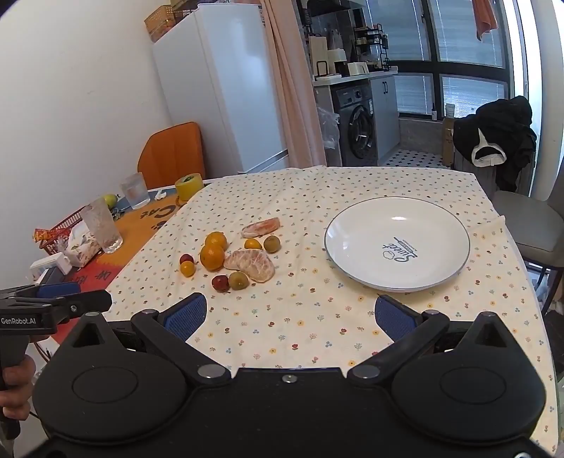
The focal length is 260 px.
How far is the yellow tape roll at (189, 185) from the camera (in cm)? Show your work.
Physical size ≈ 7.8 cm
Opposite edges: (176, 191), (203, 182)
Size in the image = √((203 − 176)² + (191 − 182)²) = 28 px
Distance = focal length × physical size / size in the image = 260 × 7.8 / 28 = 72.4 cm
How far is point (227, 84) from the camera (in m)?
1.003
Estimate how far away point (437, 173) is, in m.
0.545
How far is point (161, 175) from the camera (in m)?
1.295
